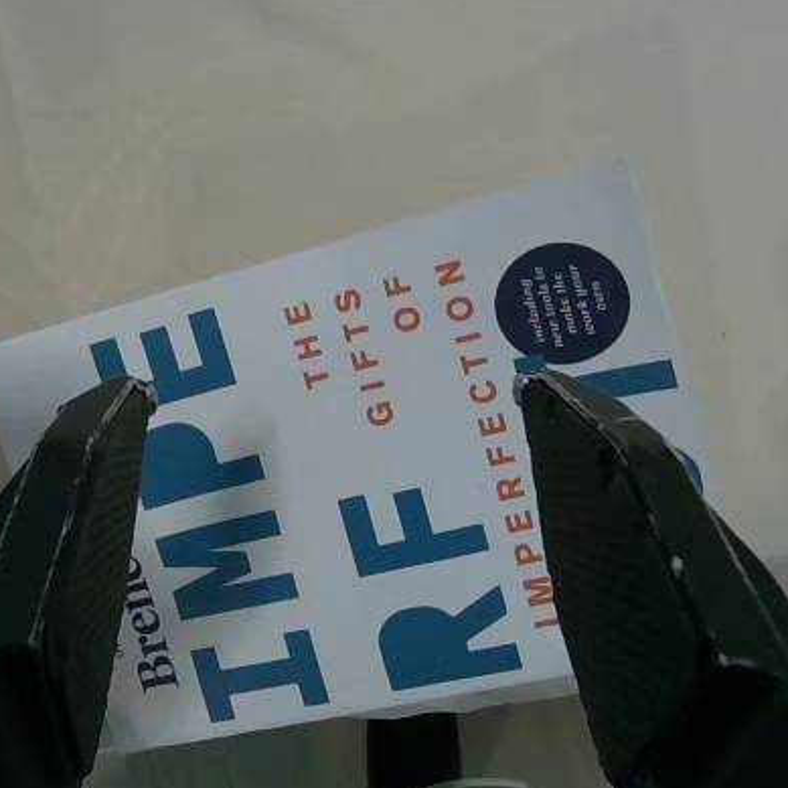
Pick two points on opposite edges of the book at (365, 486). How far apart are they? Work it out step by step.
Real size ~ 14.0 cm
Edges: (297, 255), (429, 701)
Size in pixels = sqrt((429 - 297)**2 + (701 - 255)**2) = 465 px
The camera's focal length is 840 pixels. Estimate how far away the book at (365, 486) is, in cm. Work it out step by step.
Distance from the camera = focal length * real size / size in pixels = 840 * 14.0 / 465 = 25.3 cm
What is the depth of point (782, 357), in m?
0.260
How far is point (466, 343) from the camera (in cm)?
23.9
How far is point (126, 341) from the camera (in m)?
0.253
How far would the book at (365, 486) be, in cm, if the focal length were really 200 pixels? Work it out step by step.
Distance from the camera = focal length * real size / size in pixels = 200 * 14.0 / 465 = 6.0 cm
